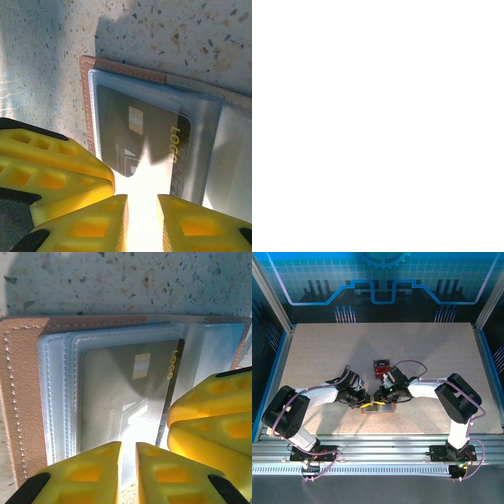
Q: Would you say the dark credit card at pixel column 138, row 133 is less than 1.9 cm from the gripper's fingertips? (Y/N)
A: N
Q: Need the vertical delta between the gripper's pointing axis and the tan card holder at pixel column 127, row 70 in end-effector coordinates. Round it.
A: In the gripper frame, the vertical correction needed to align with the tan card holder at pixel column 127, row 70 is 5 cm up.
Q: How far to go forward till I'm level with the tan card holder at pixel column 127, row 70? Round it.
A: Ignoring sideways offset, the tan card holder at pixel column 127, row 70 is ahead of the fingertips along the approach axis by 4 cm.
